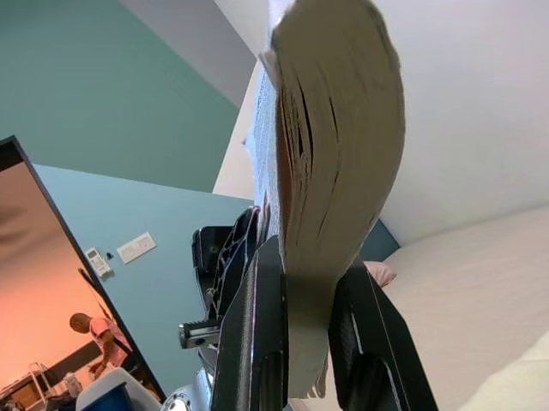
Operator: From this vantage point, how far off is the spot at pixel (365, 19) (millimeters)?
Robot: About 61 millimetres
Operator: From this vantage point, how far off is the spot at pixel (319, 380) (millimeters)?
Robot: About 108 millimetres
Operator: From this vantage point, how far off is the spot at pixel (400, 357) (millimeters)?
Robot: About 64 millimetres
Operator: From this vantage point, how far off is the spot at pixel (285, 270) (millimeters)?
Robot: About 72 millimetres
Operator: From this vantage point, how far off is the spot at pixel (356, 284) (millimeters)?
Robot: About 74 millimetres
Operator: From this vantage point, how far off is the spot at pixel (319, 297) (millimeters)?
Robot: About 77 millimetres
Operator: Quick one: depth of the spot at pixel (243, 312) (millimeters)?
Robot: About 67 millimetres
